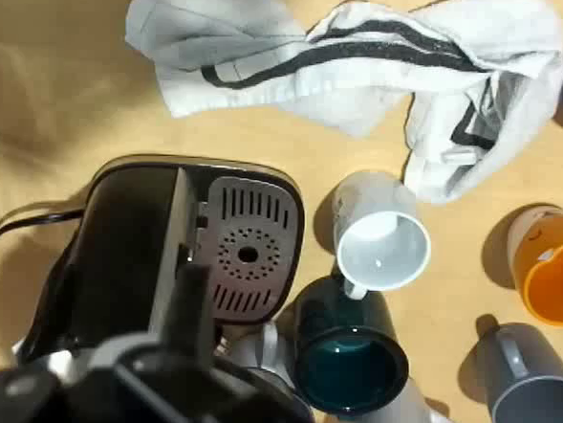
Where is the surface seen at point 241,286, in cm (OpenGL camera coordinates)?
(-3.7, -6.9, -64.2)

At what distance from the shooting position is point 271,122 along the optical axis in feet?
1.965

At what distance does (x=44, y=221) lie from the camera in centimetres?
61.8

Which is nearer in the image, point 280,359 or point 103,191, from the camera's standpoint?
point 103,191

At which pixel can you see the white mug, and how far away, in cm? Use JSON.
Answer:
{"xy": [380, 239], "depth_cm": 61.5}

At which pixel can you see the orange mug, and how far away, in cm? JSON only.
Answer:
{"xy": [559, 278], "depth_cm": 63.6}

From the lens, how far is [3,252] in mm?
651

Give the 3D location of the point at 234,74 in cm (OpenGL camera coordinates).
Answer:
(-3.7, 10.9, -55.5)

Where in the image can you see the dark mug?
[348,350]

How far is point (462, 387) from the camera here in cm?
76.2

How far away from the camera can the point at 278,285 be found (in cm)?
64.6

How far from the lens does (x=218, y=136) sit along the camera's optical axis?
1.979 ft

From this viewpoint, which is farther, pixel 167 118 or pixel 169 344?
pixel 167 118

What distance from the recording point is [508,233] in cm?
66.6

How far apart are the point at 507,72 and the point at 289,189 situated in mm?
201

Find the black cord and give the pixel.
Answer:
(38,221)

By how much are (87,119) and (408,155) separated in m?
0.279

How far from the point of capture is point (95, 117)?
23.21 inches

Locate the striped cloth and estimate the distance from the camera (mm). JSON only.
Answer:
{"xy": [344, 62], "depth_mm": 534}

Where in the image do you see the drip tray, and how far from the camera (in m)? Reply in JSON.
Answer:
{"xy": [249, 243], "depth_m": 0.624}

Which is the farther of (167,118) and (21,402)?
(167,118)

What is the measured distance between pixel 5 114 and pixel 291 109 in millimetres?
240

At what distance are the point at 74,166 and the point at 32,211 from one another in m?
0.063
